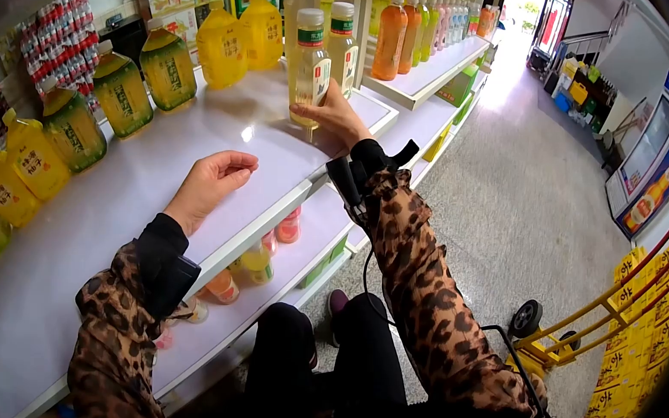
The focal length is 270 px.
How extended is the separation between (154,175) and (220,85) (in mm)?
268

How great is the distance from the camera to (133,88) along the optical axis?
0.34 metres

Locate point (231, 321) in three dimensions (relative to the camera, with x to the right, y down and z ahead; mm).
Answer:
(-247, 287, 580)

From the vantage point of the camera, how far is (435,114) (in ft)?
3.97

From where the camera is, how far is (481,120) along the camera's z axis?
201.5 cm

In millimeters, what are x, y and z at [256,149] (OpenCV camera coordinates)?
(-126, -97, 408)

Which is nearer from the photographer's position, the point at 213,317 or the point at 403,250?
the point at 403,250

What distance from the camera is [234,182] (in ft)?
1.03

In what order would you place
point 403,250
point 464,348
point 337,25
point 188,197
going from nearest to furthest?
point 464,348 < point 188,197 < point 403,250 < point 337,25

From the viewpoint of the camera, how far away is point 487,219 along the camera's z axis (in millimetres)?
1424

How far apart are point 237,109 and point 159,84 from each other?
16.9 cm

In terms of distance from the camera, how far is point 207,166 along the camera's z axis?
29.5cm

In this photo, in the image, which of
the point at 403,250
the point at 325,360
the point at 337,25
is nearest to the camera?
the point at 403,250

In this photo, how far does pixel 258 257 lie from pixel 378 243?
1.026 feet

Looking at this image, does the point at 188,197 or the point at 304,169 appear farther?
the point at 304,169

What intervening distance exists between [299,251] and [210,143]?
1.318 ft

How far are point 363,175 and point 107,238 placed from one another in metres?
0.41

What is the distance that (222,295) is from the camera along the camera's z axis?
0.54 m

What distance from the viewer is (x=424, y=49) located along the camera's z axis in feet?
2.17

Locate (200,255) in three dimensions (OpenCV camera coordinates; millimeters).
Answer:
(-164, 61, 296)

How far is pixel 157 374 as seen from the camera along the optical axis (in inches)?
17.51

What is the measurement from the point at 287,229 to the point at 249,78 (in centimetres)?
38.6

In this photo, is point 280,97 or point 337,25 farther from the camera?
point 280,97
